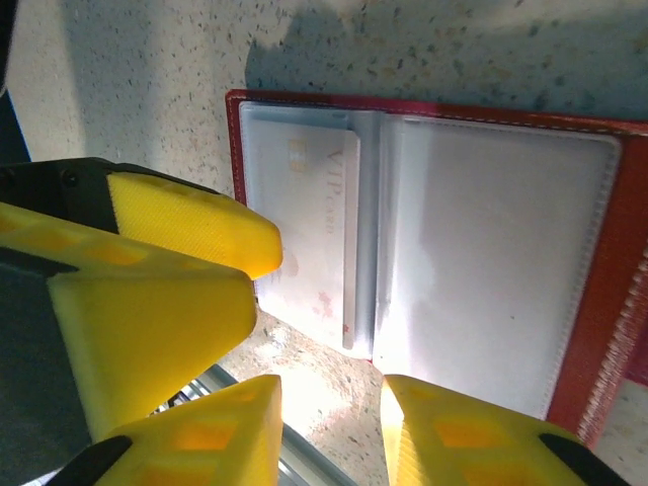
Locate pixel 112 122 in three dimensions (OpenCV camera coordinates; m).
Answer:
(-0.154, -0.091, 0.285)

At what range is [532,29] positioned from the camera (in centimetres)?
9.1

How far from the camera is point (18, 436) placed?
7.3cm

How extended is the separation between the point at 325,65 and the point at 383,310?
8.7 cm

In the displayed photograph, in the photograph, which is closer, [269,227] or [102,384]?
[102,384]

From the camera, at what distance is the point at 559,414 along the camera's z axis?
0.349 feet

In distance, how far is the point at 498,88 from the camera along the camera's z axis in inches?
3.93

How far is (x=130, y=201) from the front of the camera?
0.14 metres

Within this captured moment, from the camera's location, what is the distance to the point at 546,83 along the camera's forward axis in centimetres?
9.2

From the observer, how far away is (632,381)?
0.10 m

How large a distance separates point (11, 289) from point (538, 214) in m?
0.11

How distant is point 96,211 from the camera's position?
13.7cm

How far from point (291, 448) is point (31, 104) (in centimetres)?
45.6

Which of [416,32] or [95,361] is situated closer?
[95,361]

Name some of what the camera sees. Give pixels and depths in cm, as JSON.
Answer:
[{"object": "pale card", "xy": [304, 223], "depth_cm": 15.1}]

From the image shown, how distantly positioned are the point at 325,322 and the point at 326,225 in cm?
4.2

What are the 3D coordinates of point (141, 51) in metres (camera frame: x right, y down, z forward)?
(-0.105, -0.111, 0.223)

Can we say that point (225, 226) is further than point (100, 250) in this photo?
Yes
